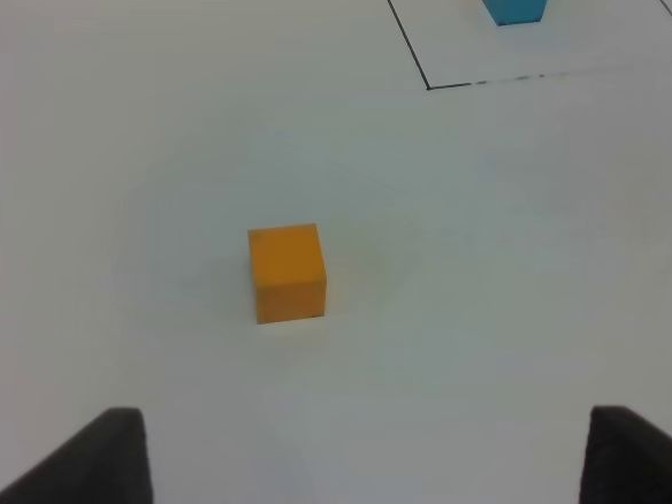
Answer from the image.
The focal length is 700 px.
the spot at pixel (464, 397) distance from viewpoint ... 37.9 centimetres
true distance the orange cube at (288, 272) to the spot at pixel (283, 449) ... 9.2 centimetres
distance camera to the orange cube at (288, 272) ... 37.7 centimetres
